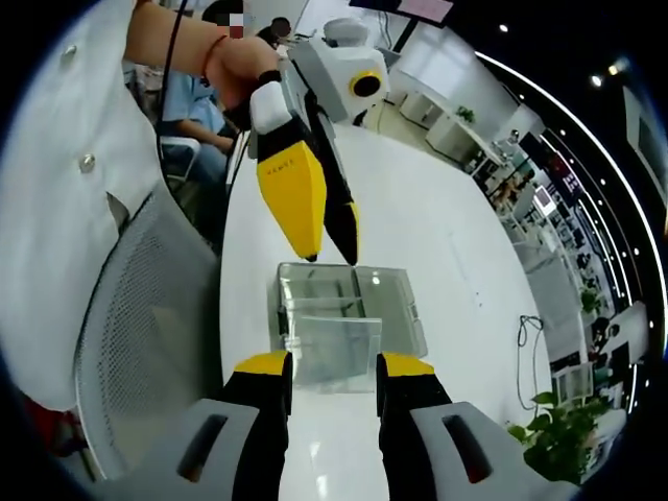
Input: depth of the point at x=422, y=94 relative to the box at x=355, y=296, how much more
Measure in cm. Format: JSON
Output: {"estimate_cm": 300.5}
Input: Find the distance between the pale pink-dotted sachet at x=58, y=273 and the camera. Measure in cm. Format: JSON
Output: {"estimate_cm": null}
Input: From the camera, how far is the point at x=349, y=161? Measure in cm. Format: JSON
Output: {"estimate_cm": 57.8}
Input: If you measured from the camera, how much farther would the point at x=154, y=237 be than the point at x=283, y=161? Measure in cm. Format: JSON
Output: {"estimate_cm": 8.2}
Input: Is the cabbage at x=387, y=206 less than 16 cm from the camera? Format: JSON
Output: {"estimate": null}
